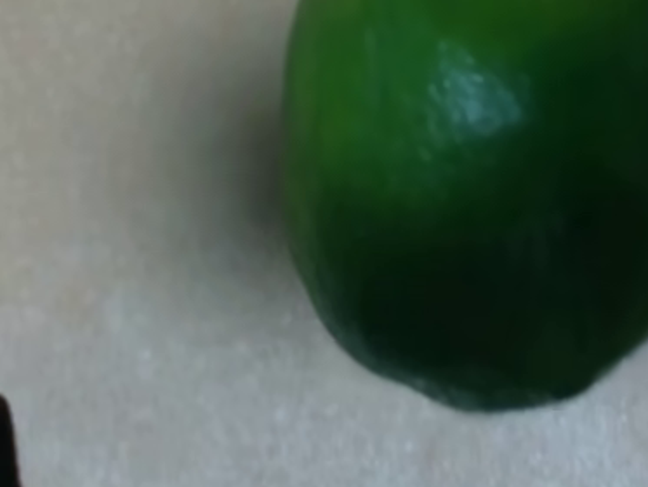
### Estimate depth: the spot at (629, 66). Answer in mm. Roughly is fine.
113 mm

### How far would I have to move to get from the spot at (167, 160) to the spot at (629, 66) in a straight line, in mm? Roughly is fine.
87 mm

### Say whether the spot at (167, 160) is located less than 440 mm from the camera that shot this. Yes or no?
Yes

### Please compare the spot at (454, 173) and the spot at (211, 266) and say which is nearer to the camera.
The spot at (454, 173)

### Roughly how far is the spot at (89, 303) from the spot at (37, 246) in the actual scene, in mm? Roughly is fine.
14 mm

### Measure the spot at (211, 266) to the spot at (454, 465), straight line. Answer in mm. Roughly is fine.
63 mm

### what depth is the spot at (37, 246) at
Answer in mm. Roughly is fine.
182 mm

